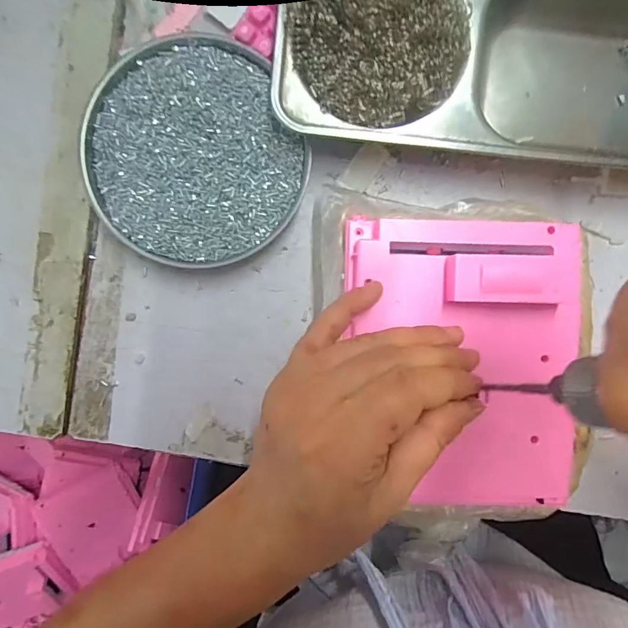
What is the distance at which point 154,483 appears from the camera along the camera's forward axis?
2.242ft

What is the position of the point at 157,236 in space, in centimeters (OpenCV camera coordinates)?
(-9.5, -4.7, 27.1)

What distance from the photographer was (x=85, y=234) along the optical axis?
0.949 feet

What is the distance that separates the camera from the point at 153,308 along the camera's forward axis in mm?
297

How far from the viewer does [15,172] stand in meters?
0.29

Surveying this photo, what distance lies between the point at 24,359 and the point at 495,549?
343 mm

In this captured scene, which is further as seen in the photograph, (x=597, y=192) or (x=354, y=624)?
(x=597, y=192)

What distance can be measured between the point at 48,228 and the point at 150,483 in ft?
1.69

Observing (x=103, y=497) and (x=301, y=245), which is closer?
(x=301, y=245)

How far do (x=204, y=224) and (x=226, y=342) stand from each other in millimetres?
77

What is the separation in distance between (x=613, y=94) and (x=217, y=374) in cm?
31.9

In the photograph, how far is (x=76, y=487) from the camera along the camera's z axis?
662mm

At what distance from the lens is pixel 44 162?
287 millimetres

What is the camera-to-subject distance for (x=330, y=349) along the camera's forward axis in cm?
20.8

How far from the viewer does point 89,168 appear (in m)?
0.27

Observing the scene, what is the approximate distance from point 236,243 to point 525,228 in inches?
6.53

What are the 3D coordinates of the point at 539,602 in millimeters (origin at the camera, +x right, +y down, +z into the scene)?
(99, 126, 195)

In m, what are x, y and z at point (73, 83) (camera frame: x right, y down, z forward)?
(-0.154, -0.147, 0.285)

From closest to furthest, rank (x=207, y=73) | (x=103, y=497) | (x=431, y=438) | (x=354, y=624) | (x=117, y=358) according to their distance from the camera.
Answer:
(x=431, y=438) → (x=354, y=624) → (x=207, y=73) → (x=117, y=358) → (x=103, y=497)

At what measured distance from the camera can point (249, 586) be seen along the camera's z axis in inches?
7.93

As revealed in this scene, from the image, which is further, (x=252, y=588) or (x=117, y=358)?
(x=117, y=358)

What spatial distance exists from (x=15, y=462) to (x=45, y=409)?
0.57 meters

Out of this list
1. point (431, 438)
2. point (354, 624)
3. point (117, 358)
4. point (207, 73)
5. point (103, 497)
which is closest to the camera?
point (431, 438)
